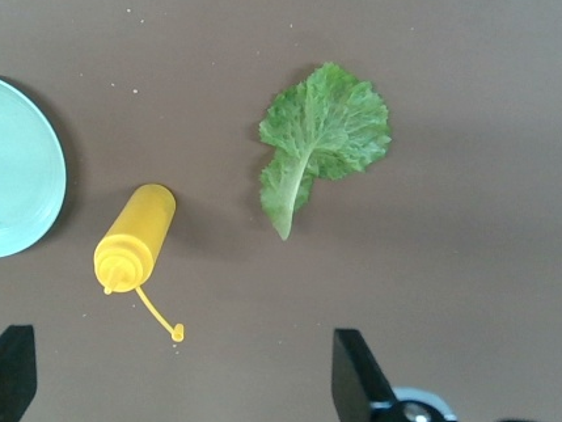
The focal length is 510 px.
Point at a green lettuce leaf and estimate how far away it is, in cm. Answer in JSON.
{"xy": [325, 126], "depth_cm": 48.3}
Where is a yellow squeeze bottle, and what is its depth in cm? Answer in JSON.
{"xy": [127, 252], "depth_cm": 38.8}
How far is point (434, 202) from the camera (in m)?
0.516
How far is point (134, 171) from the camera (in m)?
0.523
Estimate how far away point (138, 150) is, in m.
0.517
